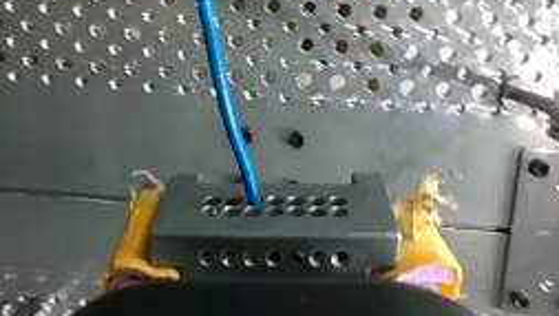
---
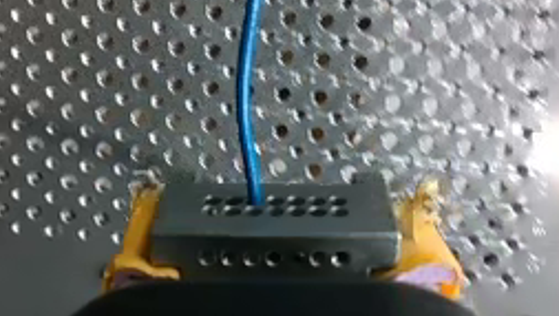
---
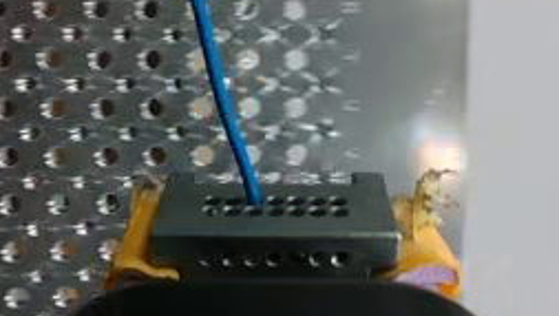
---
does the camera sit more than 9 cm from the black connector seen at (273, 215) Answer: yes
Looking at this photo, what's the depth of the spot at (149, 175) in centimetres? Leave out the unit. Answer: 27.9
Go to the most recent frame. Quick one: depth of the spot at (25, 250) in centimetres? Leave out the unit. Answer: 27.9
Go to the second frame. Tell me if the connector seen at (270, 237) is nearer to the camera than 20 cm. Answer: yes
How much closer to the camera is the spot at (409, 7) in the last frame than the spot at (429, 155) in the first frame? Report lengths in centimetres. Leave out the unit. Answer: 11.0
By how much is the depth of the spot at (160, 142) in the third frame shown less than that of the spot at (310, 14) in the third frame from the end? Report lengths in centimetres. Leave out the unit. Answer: 9.8
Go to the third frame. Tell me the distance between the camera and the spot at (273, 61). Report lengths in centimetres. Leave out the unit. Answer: 27.8
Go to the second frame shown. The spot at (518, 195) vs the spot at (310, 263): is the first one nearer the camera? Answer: no
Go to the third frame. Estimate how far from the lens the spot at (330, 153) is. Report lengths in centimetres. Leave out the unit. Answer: 28.3
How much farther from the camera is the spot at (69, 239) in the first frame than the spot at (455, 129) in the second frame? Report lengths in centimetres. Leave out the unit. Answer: 5.6
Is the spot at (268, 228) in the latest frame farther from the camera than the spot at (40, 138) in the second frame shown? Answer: no
